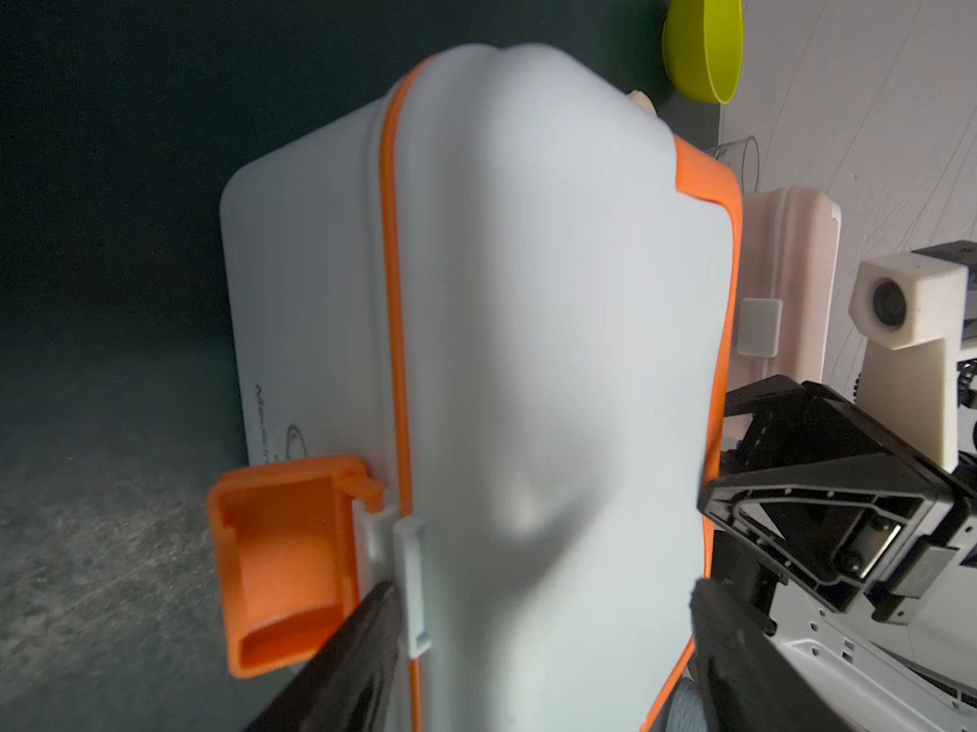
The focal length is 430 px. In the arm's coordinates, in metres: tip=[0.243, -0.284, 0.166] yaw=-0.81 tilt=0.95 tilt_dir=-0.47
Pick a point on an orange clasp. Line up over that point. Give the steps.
Orange clasp: pixel (286, 560)
Spot straight below the gripper: (523, 598)
Gap right in the image: about -0.031 m
Gap up in the image: about 0.006 m
Image right, in the arm's axes = (cos(yaw), sin(yaw)) = (cos(-0.81), sin(-0.81)) = (0.689, -0.724)
Image up, in the arm's axes = (-sin(yaw), cos(yaw)) = (0.724, 0.689)
Move = gap right * image right + gap up * image up = -0.031 * (0.689, -0.724) + 0.006 * (0.724, 0.689) = (-0.017, 0.027) m
Goal = tip + move = (0.243, -0.284) + (-0.017, 0.027) = (0.226, -0.257) m
Length of the move = sqrt((-0.017)^2 + 0.027^2) = 0.032 m
Lined up before the move (within 0.02 m)? 0.032 >= 0.02, so no
